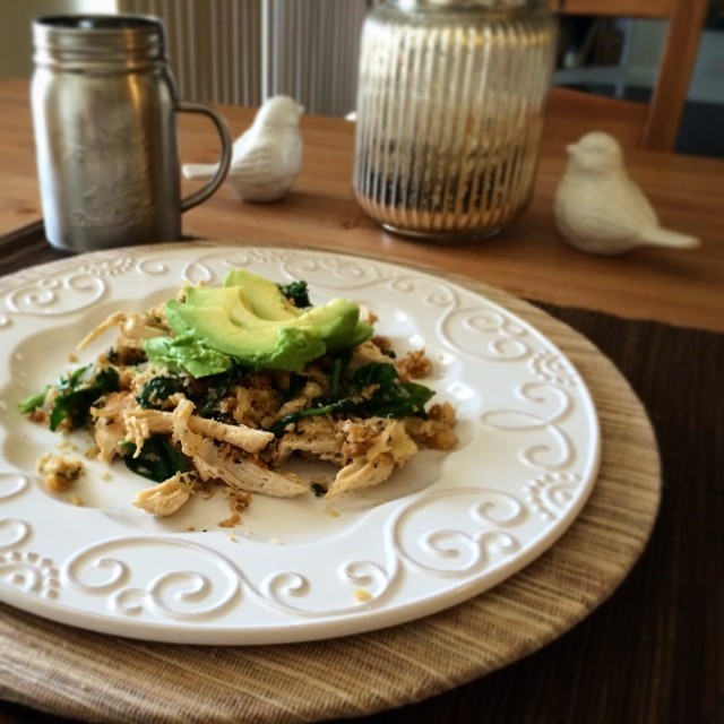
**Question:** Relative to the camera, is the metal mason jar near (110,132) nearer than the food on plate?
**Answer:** No.

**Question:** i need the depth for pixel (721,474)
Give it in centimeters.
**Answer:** 55.2

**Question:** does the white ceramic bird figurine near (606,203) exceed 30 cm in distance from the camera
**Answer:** Yes.

